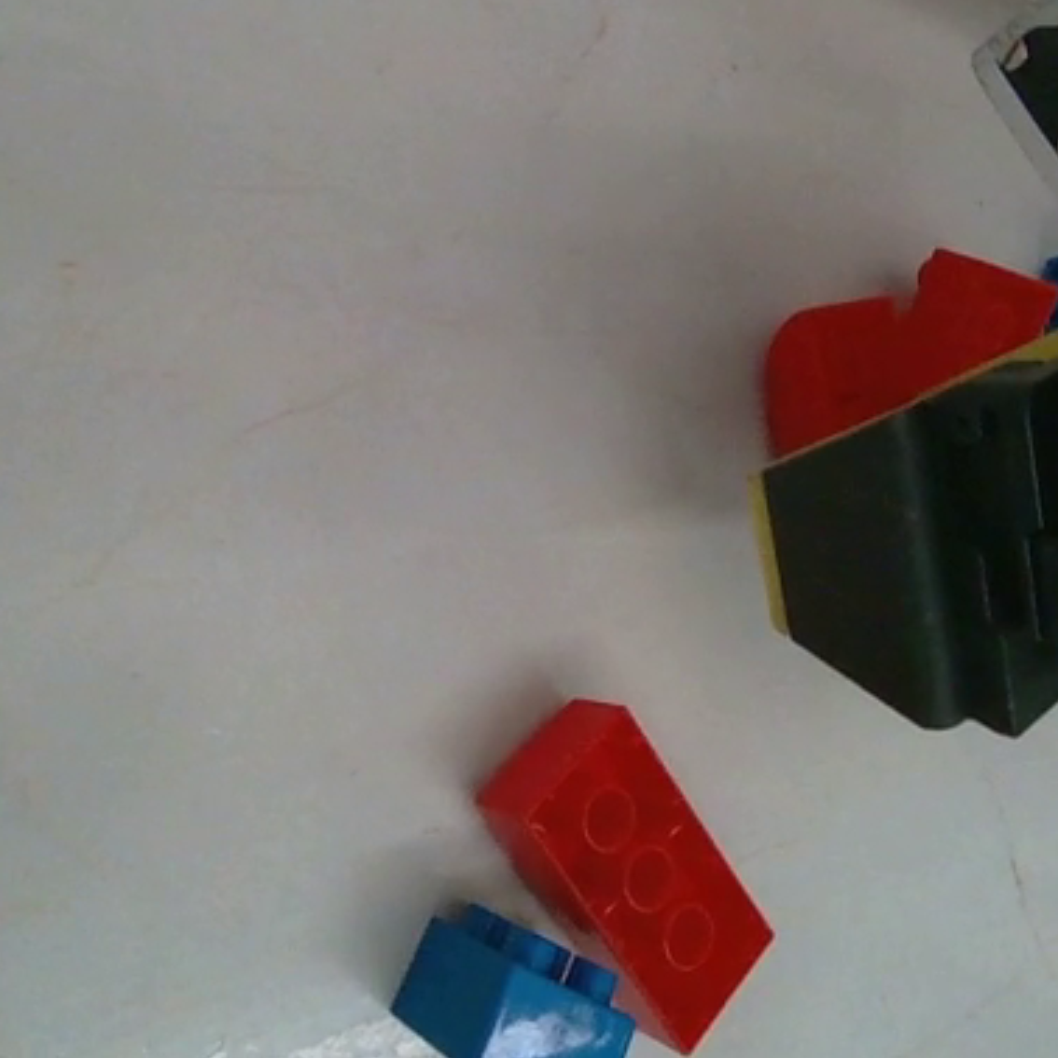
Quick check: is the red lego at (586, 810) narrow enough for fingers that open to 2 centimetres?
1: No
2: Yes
1
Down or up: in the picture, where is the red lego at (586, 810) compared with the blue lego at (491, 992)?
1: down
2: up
2
